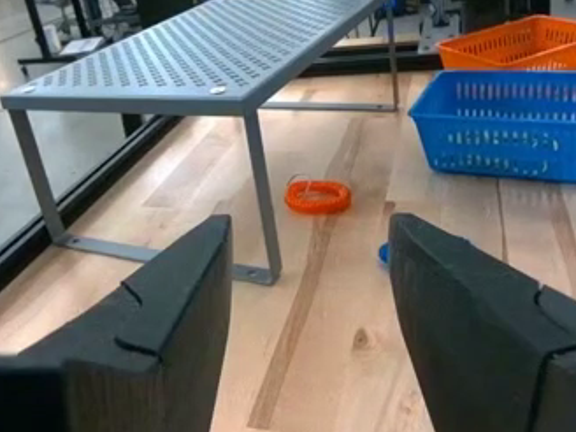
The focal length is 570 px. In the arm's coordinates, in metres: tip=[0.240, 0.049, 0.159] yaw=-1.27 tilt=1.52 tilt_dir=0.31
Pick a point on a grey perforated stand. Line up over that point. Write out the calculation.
Grey perforated stand: pixel (204, 67)
Where the gripper would land: below the picture
Error right in the picture ≈ -0.062 m
Error up in the picture ≈ 0.303 m
Picture right, in the arm's axes = (cos(yaw), sin(yaw)) = (cos(-1.27), sin(-1.27)) = (0.296, -0.955)
Picture up, in the arm's axes = (-sin(yaw), cos(yaw)) = (0.955, 0.296)
Move = error right · picture right + error up · picture up = -0.062 · (0.296, -0.955) + 0.303 · (0.955, 0.296) = (0.271, 0.149) m
Target = tip + move = (0.240, 0.049) + (0.271, 0.149) = (0.511, 0.198) m
Distance to move = √(0.271² + 0.149²) = 0.309 m
Lined up to begin with (within 0.02 m)? 0.309 ≥ 0.02, so no
